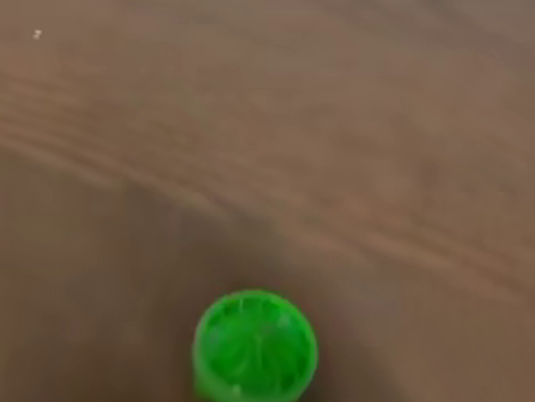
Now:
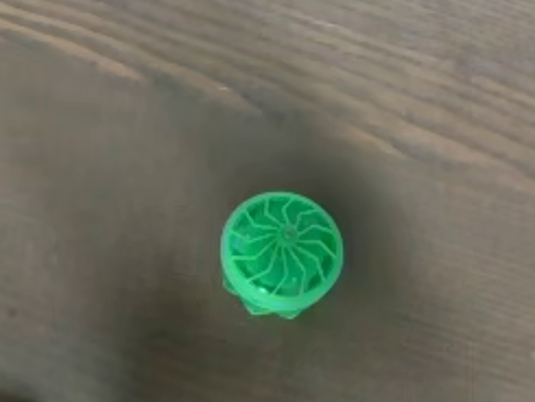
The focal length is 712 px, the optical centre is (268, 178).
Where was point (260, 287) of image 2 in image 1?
[235, 386]
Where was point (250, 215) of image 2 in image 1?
[223, 311]
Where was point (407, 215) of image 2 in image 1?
[378, 319]
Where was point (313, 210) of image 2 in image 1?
[286, 308]
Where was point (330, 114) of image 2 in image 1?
[300, 222]
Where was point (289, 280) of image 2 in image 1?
[264, 379]
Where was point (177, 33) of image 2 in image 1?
[151, 146]
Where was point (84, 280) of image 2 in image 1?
[51, 386]
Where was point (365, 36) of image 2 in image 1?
[332, 150]
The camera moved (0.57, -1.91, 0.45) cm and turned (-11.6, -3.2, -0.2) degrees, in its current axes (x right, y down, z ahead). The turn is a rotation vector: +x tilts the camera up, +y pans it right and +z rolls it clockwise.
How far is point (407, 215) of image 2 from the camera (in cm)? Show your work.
Match in image 1: (378, 319)
Lens distortion: small
With the camera's turn undone = (378, 319) rotated by (11.6, 3.2, 0.2) degrees = (416, 174)
Disparity in y = 174 - 215 = -41 px
Pixels from centre = 174 - 178 = -4 px
Depth = (focal length · move down - pixels from centre · move ahead) / disparity = (712 · (-1.91) - (-4) · 0.45) / (-41) = (-1359.92 - (-1.8)) / (-41) = -1358.12 / (-41) = 33.1 cm
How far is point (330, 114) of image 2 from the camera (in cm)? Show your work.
Match in image 1: (300, 222)
Lens distortion: small
With the camera's turn undone = (300, 222) rotated by (11.6, 3.2, 0.2) degrees = (341, 77)
Disparity in y = 77 - 114 = -37 px
Pixels from centre = 77 - 178 = -101 px
Depth = (focal length · move down - pixels from centre · move ahead) / disparity = (712 · (-1.91) - (-101) · 0.45) / (-37) = (-1359.92 - (-45.45)) / (-37) = -1314.47 / (-37) = 35.5 cm
